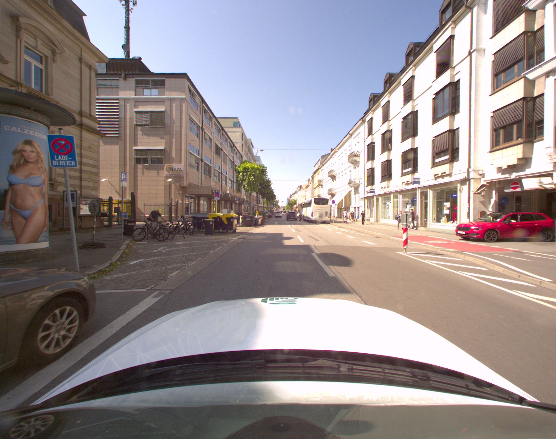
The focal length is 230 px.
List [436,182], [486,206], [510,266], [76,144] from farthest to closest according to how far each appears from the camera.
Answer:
[436,182] → [486,206] → [510,266] → [76,144]

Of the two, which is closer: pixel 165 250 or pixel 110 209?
pixel 165 250

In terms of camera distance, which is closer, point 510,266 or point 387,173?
point 510,266

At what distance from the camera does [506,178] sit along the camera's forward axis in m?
12.9

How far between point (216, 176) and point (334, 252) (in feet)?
114

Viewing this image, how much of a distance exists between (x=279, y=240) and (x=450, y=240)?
936 cm

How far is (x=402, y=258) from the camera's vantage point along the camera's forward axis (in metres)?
7.46

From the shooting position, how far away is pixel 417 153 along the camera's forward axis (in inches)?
790

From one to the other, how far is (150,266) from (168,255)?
1797 mm

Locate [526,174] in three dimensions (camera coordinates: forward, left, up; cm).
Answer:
(1161, -1272, 231)

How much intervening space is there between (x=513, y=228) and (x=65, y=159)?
17.9 metres

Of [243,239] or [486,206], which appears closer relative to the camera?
[243,239]

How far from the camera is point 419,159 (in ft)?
64.0

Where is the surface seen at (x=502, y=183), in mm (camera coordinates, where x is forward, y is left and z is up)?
(13502, -13380, 2110)

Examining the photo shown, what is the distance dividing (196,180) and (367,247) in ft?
85.4

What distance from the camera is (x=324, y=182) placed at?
6103cm

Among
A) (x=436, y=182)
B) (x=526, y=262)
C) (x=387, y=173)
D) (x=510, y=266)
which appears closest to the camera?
(x=510, y=266)

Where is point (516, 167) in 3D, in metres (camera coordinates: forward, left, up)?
(12.10, -12.73, 2.75)

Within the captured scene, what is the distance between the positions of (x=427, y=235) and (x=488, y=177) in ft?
15.7

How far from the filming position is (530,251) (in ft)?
28.5

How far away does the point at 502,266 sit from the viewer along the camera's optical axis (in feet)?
20.9

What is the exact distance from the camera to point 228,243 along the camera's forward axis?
11306 millimetres

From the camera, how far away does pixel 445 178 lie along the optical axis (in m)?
16.5
